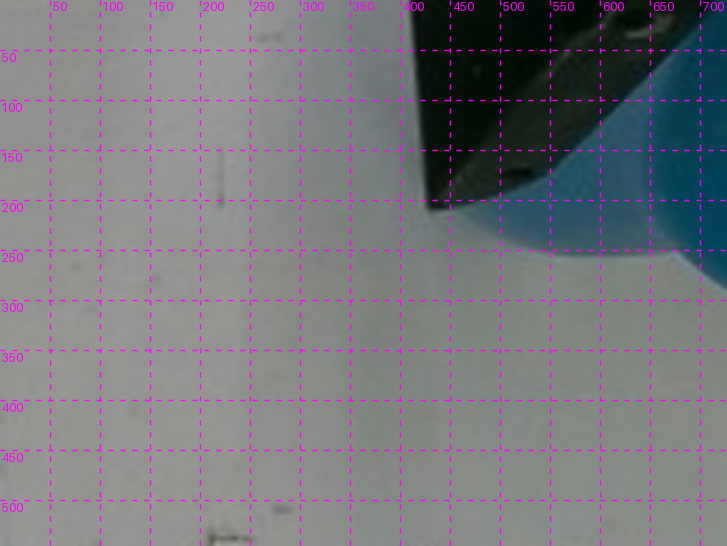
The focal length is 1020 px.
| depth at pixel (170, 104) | 0.262 m. |
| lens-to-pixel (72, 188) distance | 0.262 m. |
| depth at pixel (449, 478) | 0.285 m. |
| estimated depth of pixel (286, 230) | 0.271 m. |
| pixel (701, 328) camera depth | 0.289 m. |
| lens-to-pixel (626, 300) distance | 0.285 m. |
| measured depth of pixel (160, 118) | 0.263 m. |
